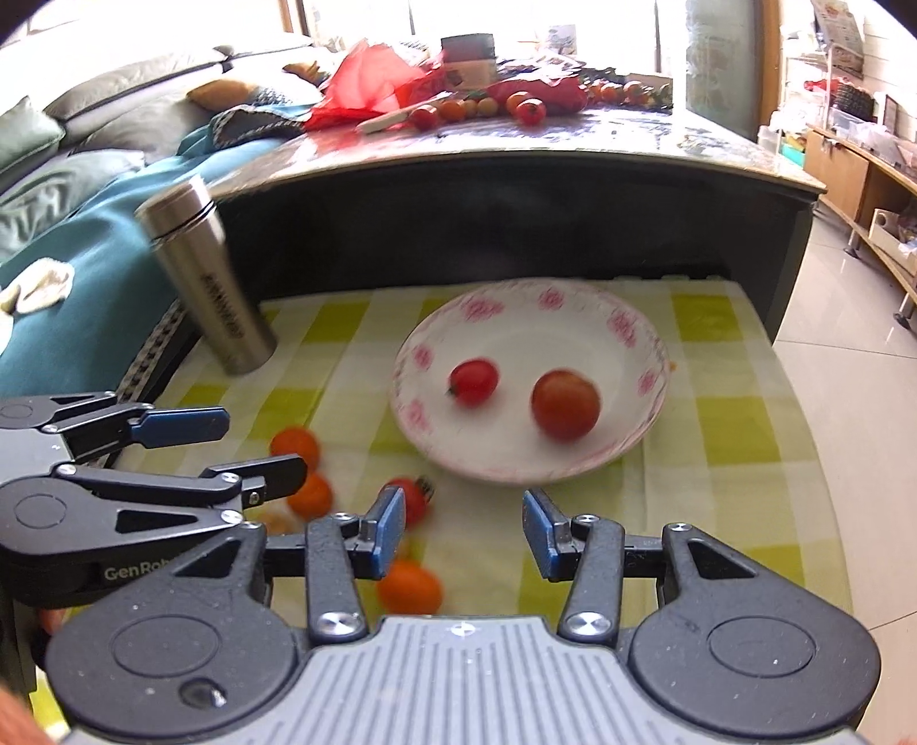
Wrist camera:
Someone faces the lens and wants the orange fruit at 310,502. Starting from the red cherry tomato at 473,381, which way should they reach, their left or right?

right

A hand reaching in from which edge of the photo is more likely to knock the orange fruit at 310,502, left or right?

left

